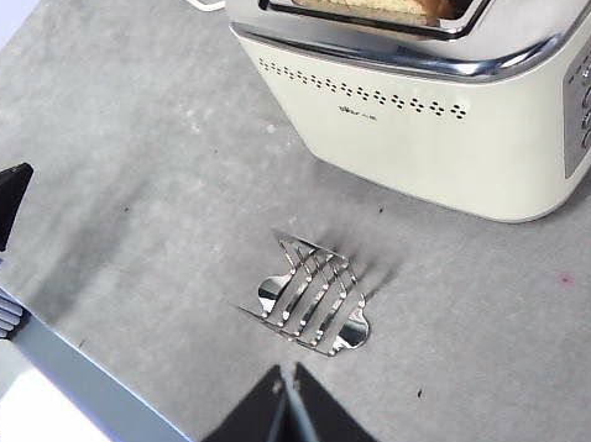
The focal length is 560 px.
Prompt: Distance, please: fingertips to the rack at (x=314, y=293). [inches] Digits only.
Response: 14.0

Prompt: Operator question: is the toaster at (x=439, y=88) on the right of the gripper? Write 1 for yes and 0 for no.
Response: 1

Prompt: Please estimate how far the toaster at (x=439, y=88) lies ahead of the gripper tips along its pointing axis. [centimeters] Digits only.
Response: 22.1

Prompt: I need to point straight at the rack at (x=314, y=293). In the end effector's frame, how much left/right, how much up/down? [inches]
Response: right 0.9 and down 4.7

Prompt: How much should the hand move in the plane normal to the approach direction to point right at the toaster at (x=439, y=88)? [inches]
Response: right 3.3 and up 2.1

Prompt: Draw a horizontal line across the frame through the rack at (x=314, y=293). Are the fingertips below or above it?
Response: below

